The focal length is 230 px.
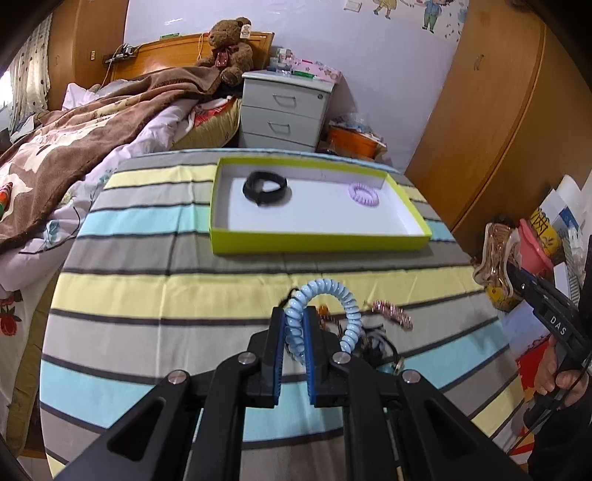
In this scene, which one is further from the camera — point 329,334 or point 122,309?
point 122,309

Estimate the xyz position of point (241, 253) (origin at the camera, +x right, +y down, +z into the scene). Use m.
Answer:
(-0.052, -0.001, 0.227)

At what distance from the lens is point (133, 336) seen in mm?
149

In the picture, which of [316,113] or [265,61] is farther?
[265,61]

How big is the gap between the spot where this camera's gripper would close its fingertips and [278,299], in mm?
75

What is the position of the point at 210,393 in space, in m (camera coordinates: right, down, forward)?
(-0.024, 0.040, 0.054)

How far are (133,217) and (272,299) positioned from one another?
20.2 centimetres

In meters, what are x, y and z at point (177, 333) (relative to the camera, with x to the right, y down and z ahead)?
(-0.096, 0.065, 0.163)

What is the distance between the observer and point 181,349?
0.511 ft

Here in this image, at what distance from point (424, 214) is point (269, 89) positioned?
0.851m

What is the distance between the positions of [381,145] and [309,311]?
50.32 inches

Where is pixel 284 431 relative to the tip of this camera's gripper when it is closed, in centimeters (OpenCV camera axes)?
(-0.6, 9.6, 0.0)

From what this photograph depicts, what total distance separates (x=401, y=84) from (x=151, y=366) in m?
1.580

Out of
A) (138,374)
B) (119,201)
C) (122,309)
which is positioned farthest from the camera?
(119,201)

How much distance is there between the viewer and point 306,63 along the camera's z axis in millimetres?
908

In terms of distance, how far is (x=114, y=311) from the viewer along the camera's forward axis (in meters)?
0.157

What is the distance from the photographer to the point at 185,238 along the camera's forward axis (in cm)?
22.5

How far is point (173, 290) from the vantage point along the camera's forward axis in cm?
18.6

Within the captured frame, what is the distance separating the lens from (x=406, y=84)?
94.9 centimetres

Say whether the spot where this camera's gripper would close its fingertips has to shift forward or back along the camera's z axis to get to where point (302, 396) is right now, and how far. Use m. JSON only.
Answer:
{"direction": "forward", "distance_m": 0.021}

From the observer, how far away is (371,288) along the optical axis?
232 millimetres

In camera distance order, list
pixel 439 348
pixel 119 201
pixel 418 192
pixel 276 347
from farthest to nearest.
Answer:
pixel 418 192 → pixel 119 201 → pixel 439 348 → pixel 276 347

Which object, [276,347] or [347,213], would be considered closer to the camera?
[276,347]

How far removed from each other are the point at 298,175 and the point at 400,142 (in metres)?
1.298

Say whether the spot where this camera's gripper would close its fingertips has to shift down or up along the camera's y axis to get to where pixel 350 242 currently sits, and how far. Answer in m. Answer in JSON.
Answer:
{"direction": "up", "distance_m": 0.048}

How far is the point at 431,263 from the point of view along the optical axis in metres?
0.277

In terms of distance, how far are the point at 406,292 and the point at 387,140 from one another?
137.6cm
